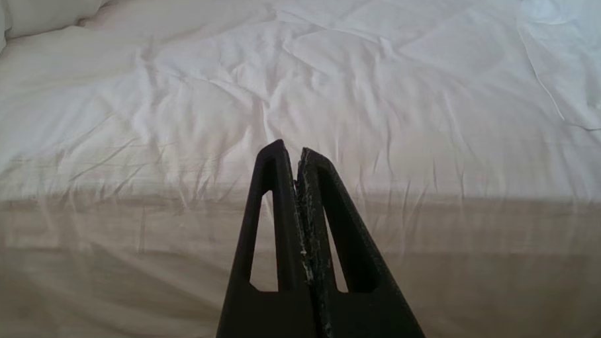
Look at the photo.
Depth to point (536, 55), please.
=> approximately 50 cm
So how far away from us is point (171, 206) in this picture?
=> approximately 39 cm
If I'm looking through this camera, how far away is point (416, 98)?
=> approximately 45 cm
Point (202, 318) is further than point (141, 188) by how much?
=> approximately 7 cm
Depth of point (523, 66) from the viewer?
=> approximately 49 cm
